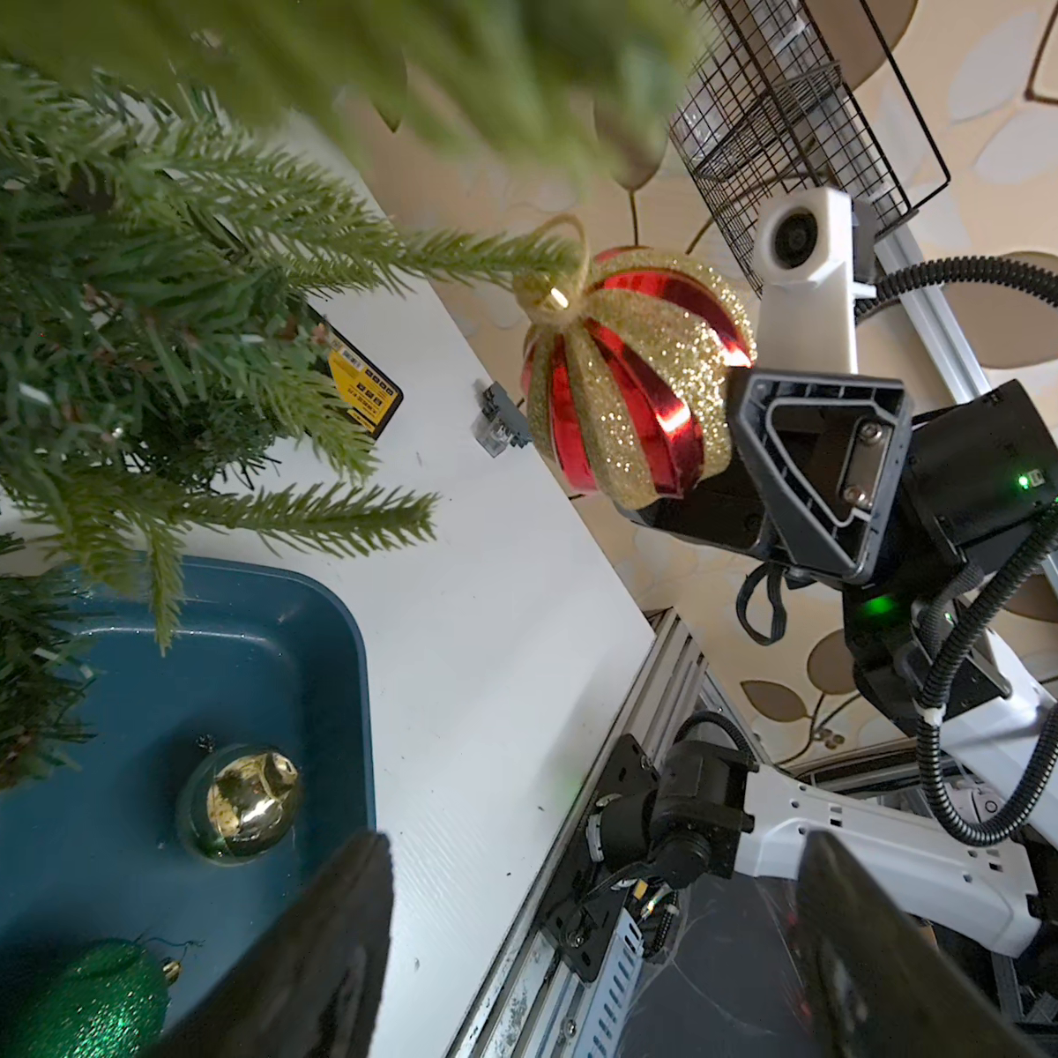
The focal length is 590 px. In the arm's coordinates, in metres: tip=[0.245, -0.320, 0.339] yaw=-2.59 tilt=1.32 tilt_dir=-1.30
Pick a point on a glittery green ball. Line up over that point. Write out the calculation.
Glittery green ball: at (96, 1016)
Going straight down, the gripper lands at: (93, 998)
Offset right in the image ≈ 0.004 m
Offset up in the image ≈ -0.006 m
Image right, in the arm's axes = (cos(yaw), sin(yaw)) = (cos(-2.59), sin(-2.59)) = (-0.852, -0.524)
Image up, in the arm's axes = (-sin(yaw), cos(yaw)) = (0.524, -0.852)
Move = offset right * image right + offset up * image up = 0.004 * (-0.852, -0.524) + (-0.006) * (0.524, -0.852) = (-0.007, 0.003) m
Goal = tip + move = (0.245, -0.320) + (-0.007, 0.003) = (0.238, -0.317) m
Distance to move = sqrt((-0.007)^2 + 0.003^2) = 0.008 m
Lined up before moving (within 0.02 m)? 0.008 < 0.02, so yes
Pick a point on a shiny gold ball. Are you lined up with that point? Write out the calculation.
Shiny gold ball: at (237, 806)
Going straight down, the gripper lands at: (93, 998)
Offset right in the image ≈ 0.028 m
Offset up in the image ≈ 0.076 m
Image right, in the arm's axes = (cos(yaw), sin(yaw)) = (cos(-2.59), sin(-2.59)) = (-0.852, -0.524)
Image up, in the arm's axes = (-sin(yaw), cos(yaw)) = (0.524, -0.852)
Move = offset right * image right + offset up * image up = 0.028 * (-0.852, -0.524) + 0.076 * (0.524, -0.852) = (0.016, -0.079) m
Goal = tip + move = (0.245, -0.320) + (0.016, -0.079) = (0.261, -0.399) m
Distance to move = sqrt(0.016^2 + (-0.079)^2) = 0.081 m
Lined up (within 0.02 m)? 0.081 >= 0.02, so no
